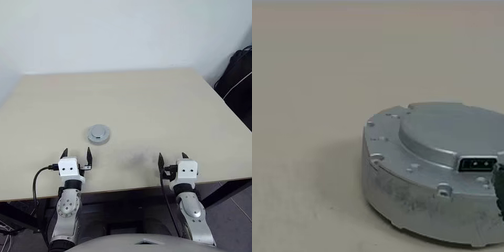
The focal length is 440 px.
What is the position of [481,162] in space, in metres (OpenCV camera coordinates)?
(0.041, 0.015, 0.186)

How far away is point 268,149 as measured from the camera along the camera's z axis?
0.251 meters

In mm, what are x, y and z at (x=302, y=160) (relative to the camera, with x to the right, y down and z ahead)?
(-43, 20, 243)

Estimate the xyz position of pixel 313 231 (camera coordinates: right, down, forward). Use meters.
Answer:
(-0.029, 0.048, 0.193)

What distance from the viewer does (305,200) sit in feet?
0.694

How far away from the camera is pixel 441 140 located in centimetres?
19.4

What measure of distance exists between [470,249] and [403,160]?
0.047 meters

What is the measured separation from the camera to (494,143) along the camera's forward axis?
196 mm

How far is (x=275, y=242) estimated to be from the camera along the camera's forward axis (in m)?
0.186

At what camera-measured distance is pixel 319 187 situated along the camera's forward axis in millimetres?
222

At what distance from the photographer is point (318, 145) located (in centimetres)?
25.9

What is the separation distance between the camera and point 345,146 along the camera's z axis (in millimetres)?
260

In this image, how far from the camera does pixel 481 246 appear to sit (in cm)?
19.1
